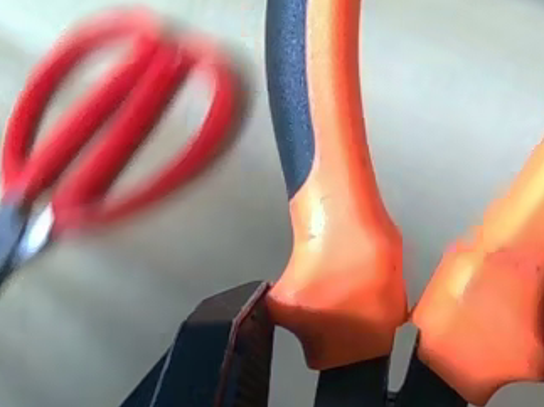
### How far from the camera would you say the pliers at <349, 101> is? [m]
0.090 metres

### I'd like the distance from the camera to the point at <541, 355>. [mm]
85 millimetres

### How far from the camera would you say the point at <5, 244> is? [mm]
244 millimetres

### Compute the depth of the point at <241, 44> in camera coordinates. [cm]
26.0 centimetres

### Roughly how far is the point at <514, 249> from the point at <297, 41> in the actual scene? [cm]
4.0 centimetres

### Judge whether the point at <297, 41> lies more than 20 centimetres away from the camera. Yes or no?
no

